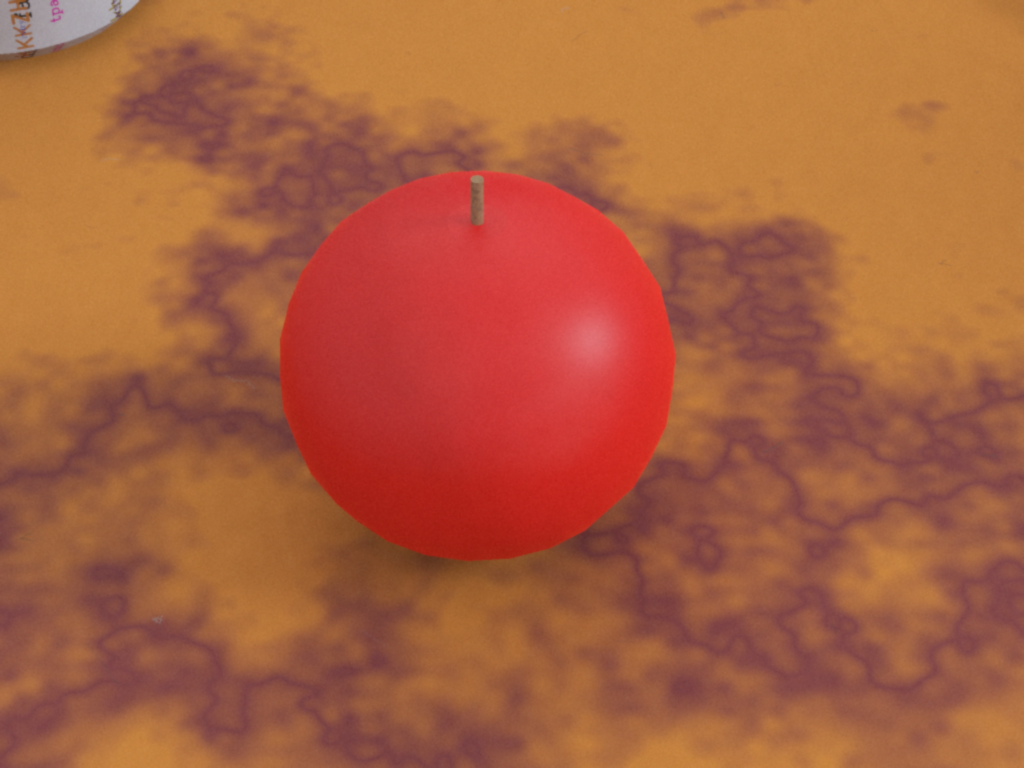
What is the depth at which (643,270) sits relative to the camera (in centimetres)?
38.9

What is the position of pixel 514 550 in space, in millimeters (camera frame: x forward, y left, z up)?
(387, -1, -33)

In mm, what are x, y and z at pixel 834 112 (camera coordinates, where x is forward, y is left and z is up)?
(535, -89, 75)

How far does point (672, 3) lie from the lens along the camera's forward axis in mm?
576

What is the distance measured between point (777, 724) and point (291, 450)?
127mm

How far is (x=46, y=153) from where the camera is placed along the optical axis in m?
0.52

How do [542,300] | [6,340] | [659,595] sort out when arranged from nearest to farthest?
[542,300]
[659,595]
[6,340]

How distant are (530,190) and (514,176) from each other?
1.0 cm

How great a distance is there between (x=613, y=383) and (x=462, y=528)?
4.1 cm

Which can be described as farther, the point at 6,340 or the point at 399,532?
the point at 6,340

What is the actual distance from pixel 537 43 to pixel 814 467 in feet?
0.60

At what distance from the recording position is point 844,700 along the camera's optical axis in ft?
1.26

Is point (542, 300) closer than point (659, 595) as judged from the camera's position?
Yes

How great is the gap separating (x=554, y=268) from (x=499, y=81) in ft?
0.61

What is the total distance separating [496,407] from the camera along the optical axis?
36.2 centimetres

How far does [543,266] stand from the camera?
14.55 inches

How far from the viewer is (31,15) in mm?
536

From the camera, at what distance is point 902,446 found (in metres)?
0.44

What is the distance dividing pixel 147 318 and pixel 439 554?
118 millimetres

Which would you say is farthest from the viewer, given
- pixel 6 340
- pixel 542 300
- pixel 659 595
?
pixel 6 340

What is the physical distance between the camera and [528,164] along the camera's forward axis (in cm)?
51.6

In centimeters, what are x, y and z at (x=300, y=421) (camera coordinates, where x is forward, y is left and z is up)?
(38.4, 4.2, -0.7)
